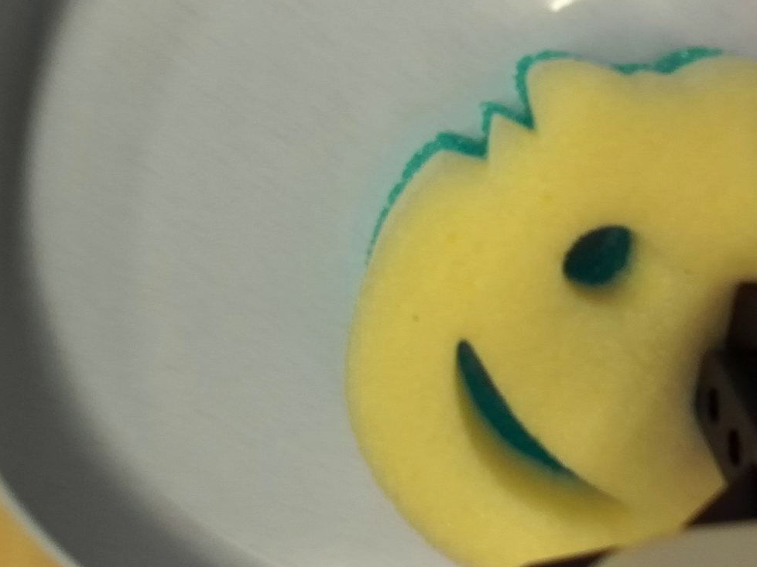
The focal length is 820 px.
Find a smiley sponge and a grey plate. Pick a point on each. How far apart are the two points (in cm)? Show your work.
Smiley sponge: pixel (580, 228), depth ~ 13.9 cm
Grey plate: pixel (166, 104), depth ~ 15.5 cm
Offset in the image plane ~ 8.0 cm
Depth offset = 15.5 - 13.9 = 1.6 cm
Straight-line distance = sqrt(offset in the image plane**2 + depth offset**2) = sqrt(8.0**2 + 1.6**2) = 8.2 cm
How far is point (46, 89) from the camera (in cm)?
15.0
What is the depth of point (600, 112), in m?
0.131
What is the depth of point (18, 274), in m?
0.164
